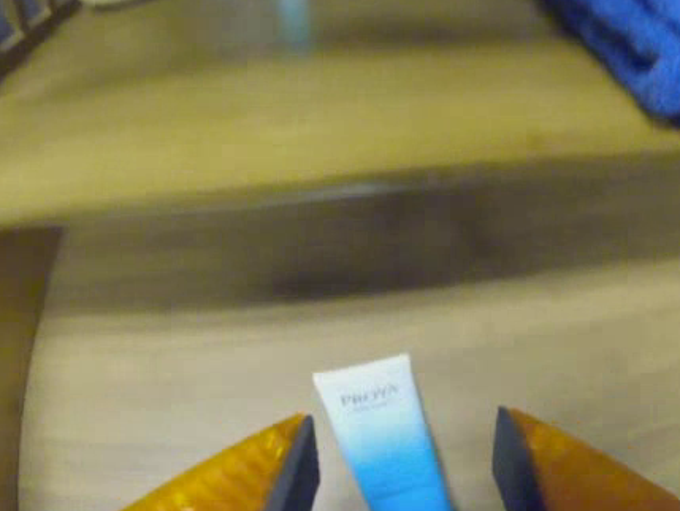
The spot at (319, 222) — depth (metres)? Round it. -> approximately 0.31 m
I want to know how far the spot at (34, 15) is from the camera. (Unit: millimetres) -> approximately 317 mm
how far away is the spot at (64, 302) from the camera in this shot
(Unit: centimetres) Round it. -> approximately 29 cm
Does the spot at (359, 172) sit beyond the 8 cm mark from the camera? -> yes
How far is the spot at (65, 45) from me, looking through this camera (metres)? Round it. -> approximately 0.31 m
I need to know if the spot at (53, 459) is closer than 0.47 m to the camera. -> yes
